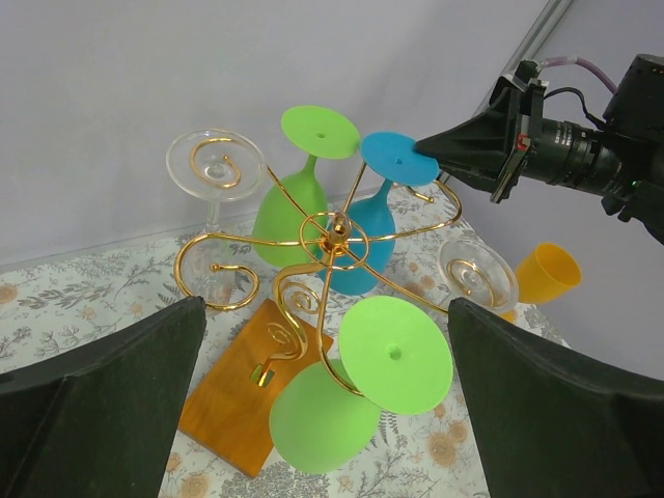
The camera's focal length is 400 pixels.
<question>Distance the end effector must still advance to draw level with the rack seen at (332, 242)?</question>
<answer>Roughly 12.2 centimetres.</answer>
